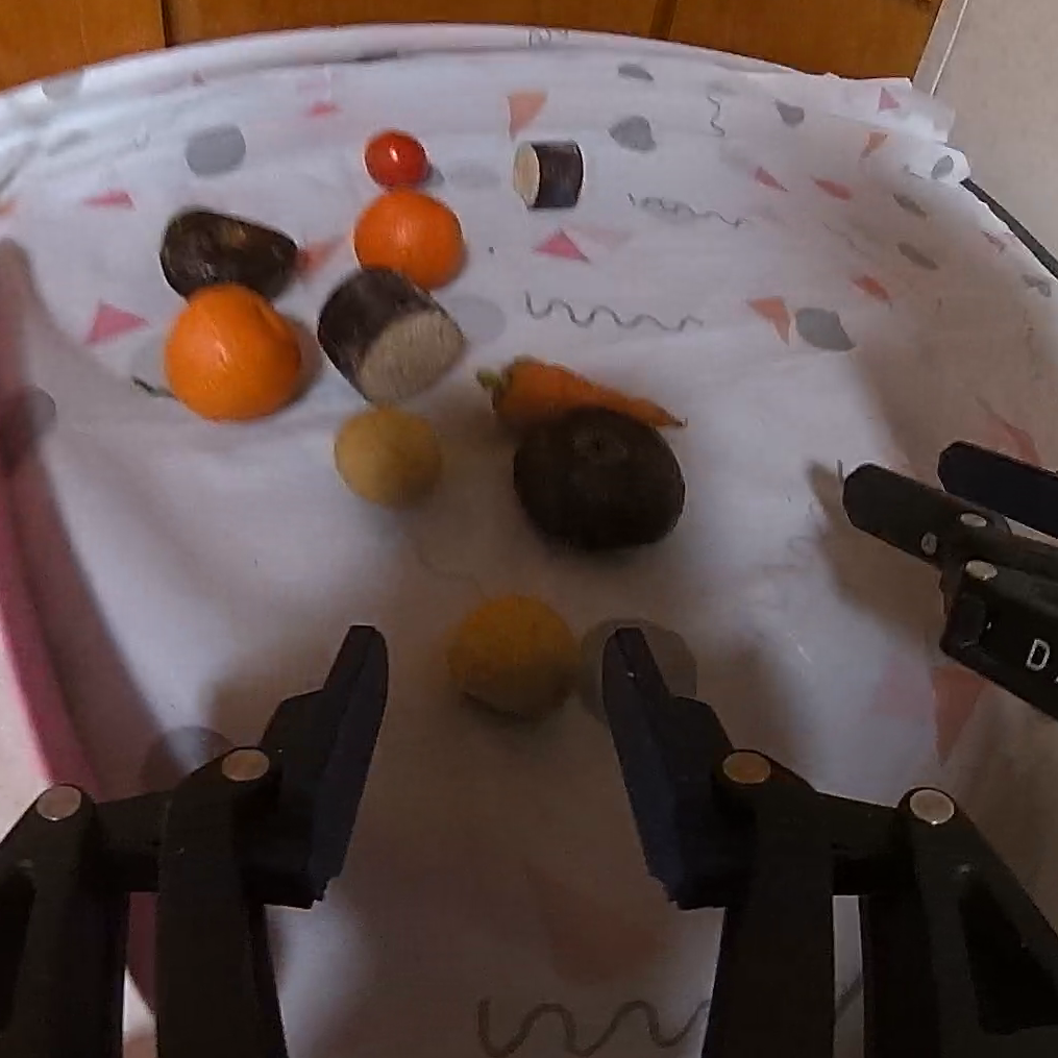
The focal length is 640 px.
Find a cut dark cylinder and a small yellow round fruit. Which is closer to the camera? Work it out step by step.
Cut dark cylinder: at (384, 331), depth: about 16.8 cm
Small yellow round fruit: at (511, 657), depth: about 12.7 cm
Comparison: 12.7 < 16.8
Closer: small yellow round fruit
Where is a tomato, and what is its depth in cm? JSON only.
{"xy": [395, 157], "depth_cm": 26.7}
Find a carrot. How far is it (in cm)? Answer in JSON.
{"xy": [529, 393], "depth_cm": 17.7}
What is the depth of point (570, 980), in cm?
9.8
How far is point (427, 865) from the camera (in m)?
0.111
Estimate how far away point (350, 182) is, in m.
0.279
